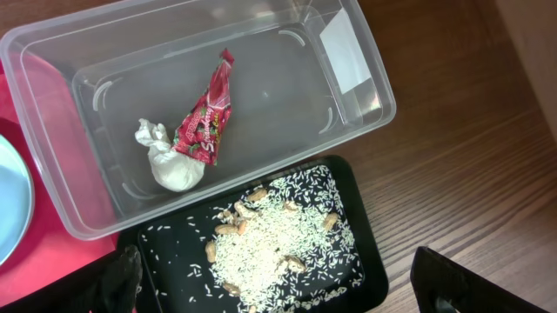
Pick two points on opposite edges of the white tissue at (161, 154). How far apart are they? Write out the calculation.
Actual size ≈ 8.6 cm
Endpoints: (137, 132), (194, 185)
Apparent size = sqrt((194 - 137)^2 + (185 - 132)^2) = 78 px
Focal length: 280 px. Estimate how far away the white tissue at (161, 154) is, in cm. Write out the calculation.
Depth = focal length * actual size / apparent size = 280 * 8.6 / 78 = 30.9 cm
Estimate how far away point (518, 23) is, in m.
0.443
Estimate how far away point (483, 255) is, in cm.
39.9
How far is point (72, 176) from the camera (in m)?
0.231
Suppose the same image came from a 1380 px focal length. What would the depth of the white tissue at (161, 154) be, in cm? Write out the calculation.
Depth = focal length * actual size / apparent size = 1380 * 8.6 / 78 = 152.2 cm
